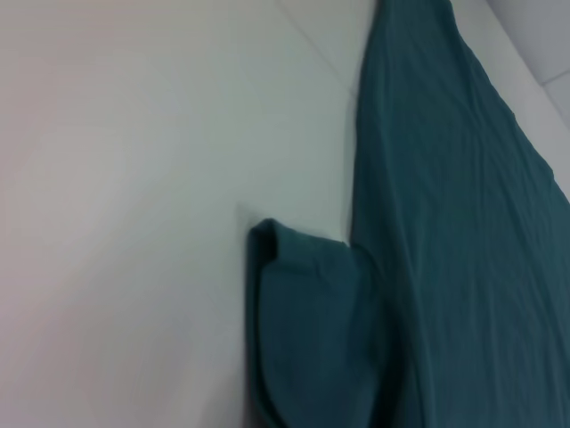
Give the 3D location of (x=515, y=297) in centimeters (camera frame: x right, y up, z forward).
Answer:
(18.7, -6.3, 43.3)

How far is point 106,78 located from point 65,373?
0.348 feet

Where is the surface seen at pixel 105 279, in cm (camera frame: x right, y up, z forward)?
(-5.4, -1.9, 16.9)

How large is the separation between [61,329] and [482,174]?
0.421 meters

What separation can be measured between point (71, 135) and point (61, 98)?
0.013 metres

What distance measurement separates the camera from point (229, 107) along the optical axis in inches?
9.84

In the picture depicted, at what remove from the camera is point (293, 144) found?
0.280 meters

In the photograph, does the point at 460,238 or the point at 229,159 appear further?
the point at 460,238

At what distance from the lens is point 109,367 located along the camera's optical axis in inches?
6.29

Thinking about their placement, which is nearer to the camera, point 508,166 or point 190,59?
point 190,59

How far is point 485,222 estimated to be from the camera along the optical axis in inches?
17.69

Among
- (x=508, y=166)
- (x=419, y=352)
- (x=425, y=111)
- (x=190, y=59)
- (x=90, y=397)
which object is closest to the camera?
(x=90, y=397)

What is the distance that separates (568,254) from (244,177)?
51.0 cm

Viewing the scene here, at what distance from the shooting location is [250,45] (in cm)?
28.3

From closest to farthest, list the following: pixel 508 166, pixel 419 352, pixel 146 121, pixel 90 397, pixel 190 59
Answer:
pixel 90 397, pixel 146 121, pixel 190 59, pixel 419 352, pixel 508 166

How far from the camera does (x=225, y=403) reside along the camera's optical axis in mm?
187

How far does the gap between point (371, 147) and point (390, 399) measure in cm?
15.3

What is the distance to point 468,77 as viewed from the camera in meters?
0.561

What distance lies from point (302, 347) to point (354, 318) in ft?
0.142

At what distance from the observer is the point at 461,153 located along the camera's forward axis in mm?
467

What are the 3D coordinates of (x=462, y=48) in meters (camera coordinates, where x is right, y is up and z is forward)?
(0.192, 0.177, 0.573)

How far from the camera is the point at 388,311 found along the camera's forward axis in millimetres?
273
